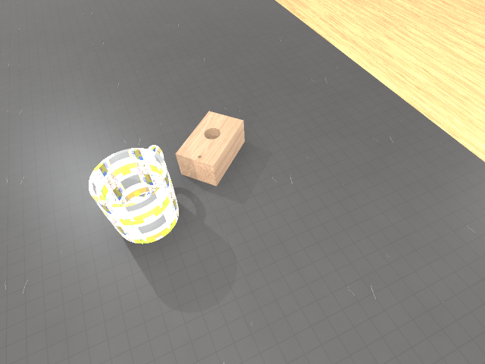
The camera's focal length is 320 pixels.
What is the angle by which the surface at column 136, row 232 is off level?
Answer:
roughly 88 degrees
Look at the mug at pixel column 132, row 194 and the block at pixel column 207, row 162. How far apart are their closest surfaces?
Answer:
roughly 1.7 centimeters
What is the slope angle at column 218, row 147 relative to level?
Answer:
roughly 1 degree
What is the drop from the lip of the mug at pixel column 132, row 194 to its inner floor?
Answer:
roughly 8.8 centimeters
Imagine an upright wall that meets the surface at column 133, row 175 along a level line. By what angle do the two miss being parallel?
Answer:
roughly 2 degrees
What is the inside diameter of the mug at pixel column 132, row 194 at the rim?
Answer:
roughly 8.5 centimeters
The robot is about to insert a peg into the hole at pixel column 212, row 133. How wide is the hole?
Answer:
roughly 2.6 centimeters
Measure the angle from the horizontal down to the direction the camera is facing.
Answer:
roughly 51 degrees
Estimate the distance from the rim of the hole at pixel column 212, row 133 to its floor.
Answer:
roughly 2.0 centimeters
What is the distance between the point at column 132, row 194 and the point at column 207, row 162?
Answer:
roughly 12.2 centimeters
